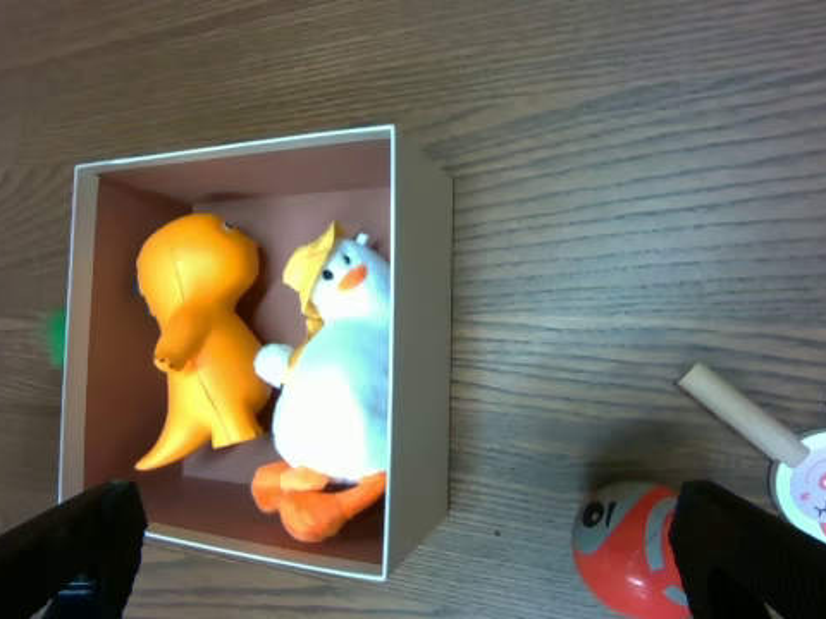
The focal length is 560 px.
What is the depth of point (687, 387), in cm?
26.0
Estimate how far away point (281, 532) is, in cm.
27.6
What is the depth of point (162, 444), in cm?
31.4
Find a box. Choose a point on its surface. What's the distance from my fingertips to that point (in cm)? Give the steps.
Where the fingertips would meet: at (398, 512), depth ≈ 9.5 cm
Box: at (288, 183), depth ≈ 32.7 cm
Forward = object depth - fingertip depth = 32.7 - 9.5 = 23.2 cm
Right of the fingertips ≈ -6.5 cm
Down from the fingertips ≈ -10.8 cm
Distance = √(forward² + right² + down²) = √(23.2² + (-6.5)² + (-10.8)²) = 26.4 cm
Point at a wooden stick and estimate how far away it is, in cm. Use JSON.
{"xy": [735, 410], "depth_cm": 25.0}
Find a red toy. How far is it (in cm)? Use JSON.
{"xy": [623, 518], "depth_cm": 23.2}
